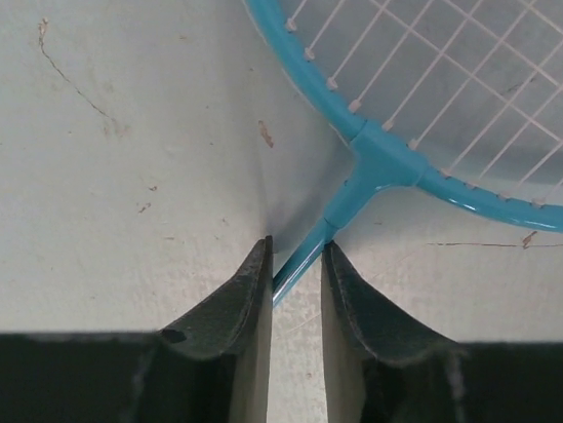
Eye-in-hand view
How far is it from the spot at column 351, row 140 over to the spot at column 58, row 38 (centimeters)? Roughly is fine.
9
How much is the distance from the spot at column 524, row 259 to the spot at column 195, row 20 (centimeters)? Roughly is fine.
12
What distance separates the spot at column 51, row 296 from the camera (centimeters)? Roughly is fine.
19
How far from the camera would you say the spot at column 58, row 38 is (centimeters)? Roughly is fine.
13
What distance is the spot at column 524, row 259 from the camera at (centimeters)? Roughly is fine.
14
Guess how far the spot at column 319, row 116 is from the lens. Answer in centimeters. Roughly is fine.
13
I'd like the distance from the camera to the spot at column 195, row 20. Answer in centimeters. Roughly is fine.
12
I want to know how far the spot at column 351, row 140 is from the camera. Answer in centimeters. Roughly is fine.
13
